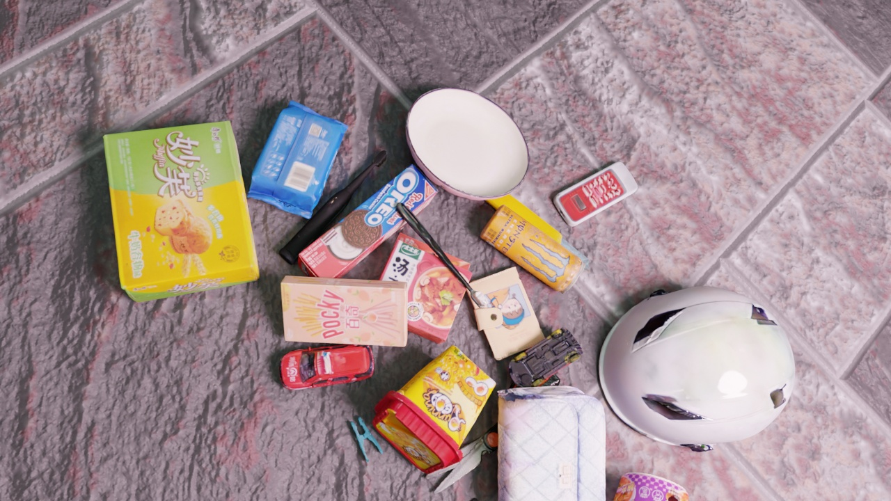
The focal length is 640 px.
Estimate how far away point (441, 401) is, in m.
0.740
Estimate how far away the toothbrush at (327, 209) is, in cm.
88.7
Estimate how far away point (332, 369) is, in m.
0.791
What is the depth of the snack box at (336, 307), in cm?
80.7
